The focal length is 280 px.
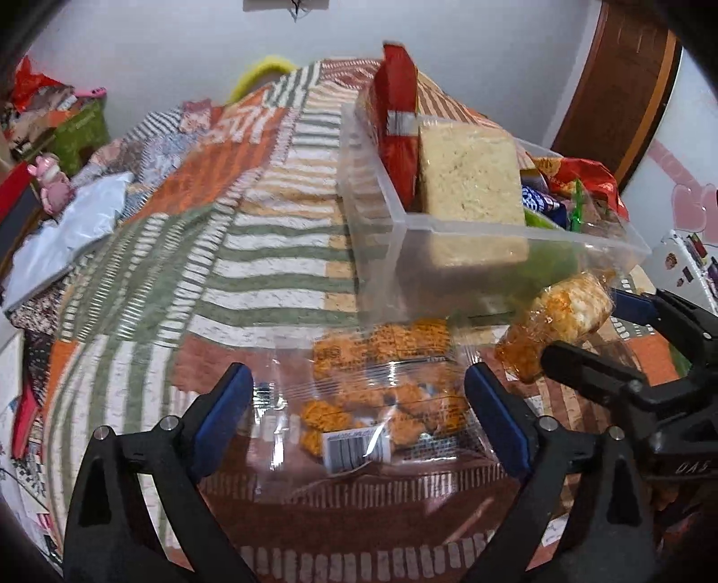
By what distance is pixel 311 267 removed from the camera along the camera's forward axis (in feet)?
0.557

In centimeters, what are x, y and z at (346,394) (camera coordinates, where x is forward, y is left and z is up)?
(10.7, 0.5, -4.3)

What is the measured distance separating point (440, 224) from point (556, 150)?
8.003ft

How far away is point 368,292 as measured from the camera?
132 mm

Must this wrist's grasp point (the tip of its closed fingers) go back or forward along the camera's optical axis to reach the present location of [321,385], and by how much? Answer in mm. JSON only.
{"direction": "back", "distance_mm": 18}

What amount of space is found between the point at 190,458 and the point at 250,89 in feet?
5.068

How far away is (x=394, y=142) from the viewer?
0.335 ft

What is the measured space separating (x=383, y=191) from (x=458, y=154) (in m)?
0.053

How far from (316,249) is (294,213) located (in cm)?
4.6

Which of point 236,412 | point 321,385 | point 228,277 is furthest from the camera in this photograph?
point 228,277

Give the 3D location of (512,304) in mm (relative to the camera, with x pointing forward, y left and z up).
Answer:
(154, -95, -9)

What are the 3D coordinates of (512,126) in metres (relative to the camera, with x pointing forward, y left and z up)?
(1.561, -1.136, 1.217)

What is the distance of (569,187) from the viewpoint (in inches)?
6.71

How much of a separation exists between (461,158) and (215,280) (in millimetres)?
157

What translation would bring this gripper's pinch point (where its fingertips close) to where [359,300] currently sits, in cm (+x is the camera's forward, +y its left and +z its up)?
(2.5, 0.0, 2.8)

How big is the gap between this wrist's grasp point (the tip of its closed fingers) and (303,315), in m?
0.041

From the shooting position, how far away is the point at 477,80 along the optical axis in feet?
4.067

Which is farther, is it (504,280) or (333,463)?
(504,280)

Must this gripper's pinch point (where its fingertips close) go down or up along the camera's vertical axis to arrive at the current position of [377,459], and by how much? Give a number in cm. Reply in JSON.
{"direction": "down", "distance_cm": 3.0}

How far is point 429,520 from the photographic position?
0.086 meters

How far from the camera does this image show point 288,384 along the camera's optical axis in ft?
0.405

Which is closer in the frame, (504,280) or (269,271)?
(504,280)

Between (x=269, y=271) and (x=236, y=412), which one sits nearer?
(x=236, y=412)

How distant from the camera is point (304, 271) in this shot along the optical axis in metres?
0.167

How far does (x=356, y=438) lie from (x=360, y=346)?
0.039m

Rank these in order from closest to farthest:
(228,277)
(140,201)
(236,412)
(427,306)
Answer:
(236,412) → (427,306) → (228,277) → (140,201)

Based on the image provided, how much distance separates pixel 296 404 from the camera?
0.117m
